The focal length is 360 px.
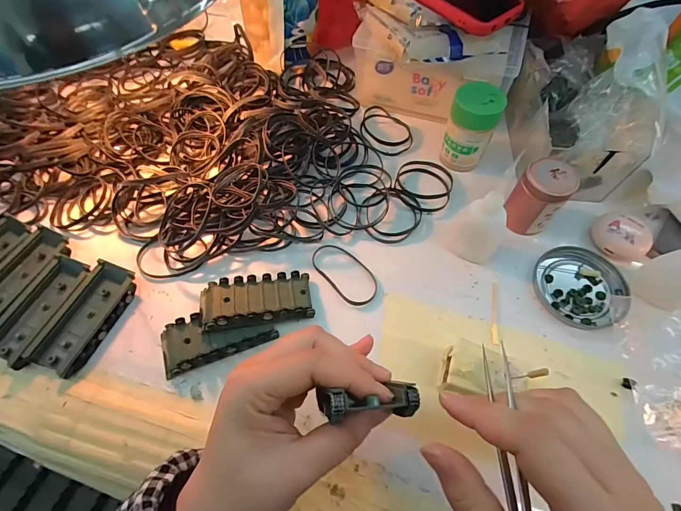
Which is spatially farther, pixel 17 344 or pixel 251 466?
pixel 17 344

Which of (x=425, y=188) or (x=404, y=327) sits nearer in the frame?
(x=404, y=327)

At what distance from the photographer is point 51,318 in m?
0.321

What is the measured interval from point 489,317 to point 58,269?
404 millimetres

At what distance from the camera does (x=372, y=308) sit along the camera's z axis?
328 millimetres

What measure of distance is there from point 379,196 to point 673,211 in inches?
11.46

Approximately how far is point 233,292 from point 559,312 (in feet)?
0.948

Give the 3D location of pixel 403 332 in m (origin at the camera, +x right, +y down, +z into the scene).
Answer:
(0.056, 0.068, 0.318)

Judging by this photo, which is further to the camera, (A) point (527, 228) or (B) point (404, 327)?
(A) point (527, 228)

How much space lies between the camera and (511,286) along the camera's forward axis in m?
0.335

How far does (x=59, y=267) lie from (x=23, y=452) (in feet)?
0.513

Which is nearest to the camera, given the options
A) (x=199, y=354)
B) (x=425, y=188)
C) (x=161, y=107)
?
(x=199, y=354)

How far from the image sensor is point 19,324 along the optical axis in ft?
1.059

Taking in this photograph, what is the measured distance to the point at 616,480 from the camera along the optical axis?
0.147m

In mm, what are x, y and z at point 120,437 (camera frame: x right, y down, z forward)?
(-168, 139, 274)

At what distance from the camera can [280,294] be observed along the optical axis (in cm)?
31.9

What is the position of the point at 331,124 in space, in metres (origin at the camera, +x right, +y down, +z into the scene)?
(-0.010, -0.150, 0.413)

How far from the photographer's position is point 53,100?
46.1 centimetres

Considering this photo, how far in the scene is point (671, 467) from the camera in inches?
10.21

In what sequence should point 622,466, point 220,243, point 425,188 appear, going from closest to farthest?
point 622,466 < point 220,243 < point 425,188

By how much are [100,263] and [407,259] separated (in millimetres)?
294

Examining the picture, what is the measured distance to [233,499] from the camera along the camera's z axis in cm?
17.3
